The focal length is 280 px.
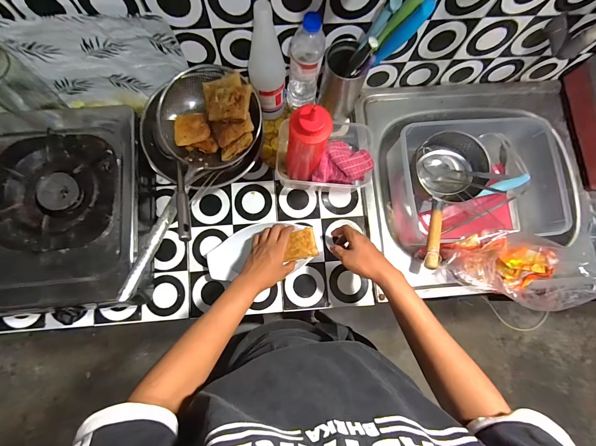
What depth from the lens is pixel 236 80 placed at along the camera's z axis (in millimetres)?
577

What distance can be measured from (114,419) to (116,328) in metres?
1.284

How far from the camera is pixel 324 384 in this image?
30.7cm

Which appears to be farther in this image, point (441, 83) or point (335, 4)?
point (441, 83)

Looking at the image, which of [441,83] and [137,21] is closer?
[137,21]

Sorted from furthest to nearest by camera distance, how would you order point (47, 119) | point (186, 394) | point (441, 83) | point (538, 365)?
point (538, 365) > point (441, 83) > point (47, 119) > point (186, 394)

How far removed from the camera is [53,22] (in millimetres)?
452

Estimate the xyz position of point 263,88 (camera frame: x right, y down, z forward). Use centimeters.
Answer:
(-7.1, -27.3, 58.2)

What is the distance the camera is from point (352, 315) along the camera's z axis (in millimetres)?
1300

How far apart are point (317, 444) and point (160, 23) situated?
0.622 meters

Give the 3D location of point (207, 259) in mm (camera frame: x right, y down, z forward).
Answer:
(-193, 79, 595)

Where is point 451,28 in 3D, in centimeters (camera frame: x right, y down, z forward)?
(28.9, -36.7, 55.7)

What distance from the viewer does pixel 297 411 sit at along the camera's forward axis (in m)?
0.269

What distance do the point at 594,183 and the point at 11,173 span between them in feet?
3.957

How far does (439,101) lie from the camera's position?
2.311 ft

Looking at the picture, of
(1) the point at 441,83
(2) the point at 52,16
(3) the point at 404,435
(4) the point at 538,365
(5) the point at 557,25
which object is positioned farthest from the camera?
(4) the point at 538,365

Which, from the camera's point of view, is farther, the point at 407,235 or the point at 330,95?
the point at 407,235

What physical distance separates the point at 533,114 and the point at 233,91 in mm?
710

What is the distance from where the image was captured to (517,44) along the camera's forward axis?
60.3 centimetres

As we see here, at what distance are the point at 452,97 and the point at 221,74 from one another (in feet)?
1.778

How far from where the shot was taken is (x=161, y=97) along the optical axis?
574 millimetres

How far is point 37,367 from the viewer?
1191 millimetres

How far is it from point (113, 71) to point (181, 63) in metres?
0.146
